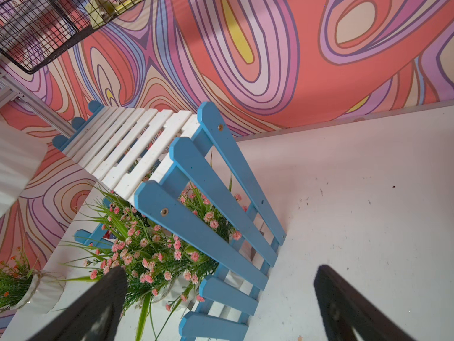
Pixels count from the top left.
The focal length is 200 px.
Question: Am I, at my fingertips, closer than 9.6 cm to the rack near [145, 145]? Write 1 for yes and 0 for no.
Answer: 0

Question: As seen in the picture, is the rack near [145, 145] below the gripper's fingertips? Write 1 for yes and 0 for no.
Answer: 0

